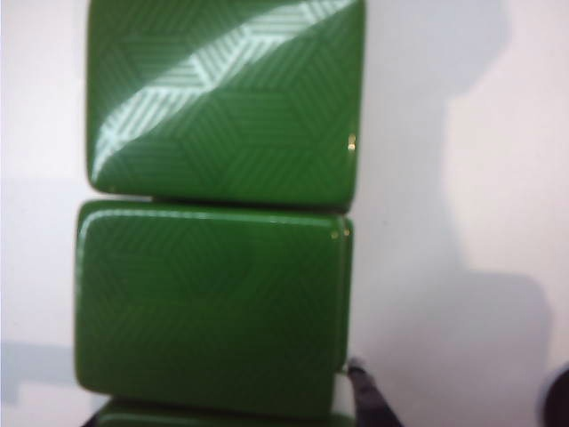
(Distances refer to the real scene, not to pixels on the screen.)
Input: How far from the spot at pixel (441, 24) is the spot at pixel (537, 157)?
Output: The direct distance between the spot at pixel (537, 157) and the spot at pixel (441, 24) works out to 40 mm.
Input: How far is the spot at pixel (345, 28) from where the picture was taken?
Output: Looking through the camera, the spot at pixel (345, 28) is about 58 mm away.
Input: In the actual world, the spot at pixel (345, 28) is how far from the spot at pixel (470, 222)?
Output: The spot at pixel (470, 222) lies at a distance from the spot at pixel (345, 28) of about 63 mm.
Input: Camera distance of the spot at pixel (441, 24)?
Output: The spot at pixel (441, 24) lies at roughly 98 mm from the camera.
